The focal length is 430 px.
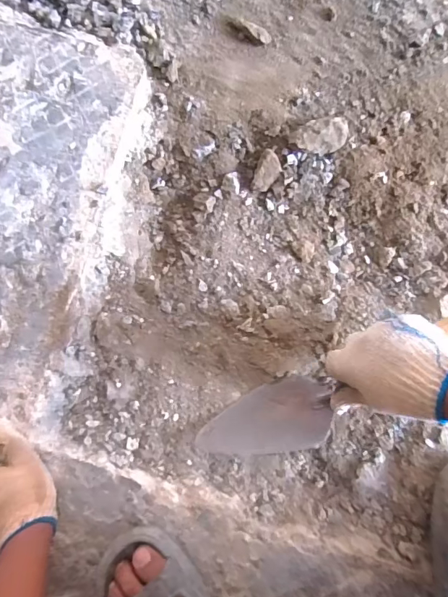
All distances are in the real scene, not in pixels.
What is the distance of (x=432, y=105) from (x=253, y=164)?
0.793 feet

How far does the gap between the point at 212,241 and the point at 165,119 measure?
0.176 meters

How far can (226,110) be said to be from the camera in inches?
22.87

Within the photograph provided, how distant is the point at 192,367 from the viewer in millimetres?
554

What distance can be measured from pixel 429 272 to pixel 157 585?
48.6 centimetres

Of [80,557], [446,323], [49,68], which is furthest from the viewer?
[49,68]

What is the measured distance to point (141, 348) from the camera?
553mm

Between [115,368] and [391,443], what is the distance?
35.3cm

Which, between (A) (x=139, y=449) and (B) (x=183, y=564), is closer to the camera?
(B) (x=183, y=564)

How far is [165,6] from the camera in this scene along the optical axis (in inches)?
23.33

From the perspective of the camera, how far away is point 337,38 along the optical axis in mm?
576

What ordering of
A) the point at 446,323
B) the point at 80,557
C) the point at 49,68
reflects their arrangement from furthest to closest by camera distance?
the point at 49,68, the point at 80,557, the point at 446,323

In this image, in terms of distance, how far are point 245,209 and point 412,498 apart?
41.4cm

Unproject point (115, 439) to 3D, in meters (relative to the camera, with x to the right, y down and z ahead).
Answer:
(-0.134, 0.174, 0.537)

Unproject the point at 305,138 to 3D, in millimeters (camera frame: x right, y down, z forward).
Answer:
(104, -205, 558)

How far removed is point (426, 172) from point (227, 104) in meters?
0.278

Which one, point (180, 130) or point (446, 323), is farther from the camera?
point (180, 130)

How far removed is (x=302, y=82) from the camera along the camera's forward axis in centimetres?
57.6

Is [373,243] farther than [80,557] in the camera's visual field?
Yes

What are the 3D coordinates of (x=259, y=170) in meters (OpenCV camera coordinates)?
(0.047, -0.171, 0.581)

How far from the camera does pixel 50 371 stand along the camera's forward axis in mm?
533

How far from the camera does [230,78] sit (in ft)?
1.912

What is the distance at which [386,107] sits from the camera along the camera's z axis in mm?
570
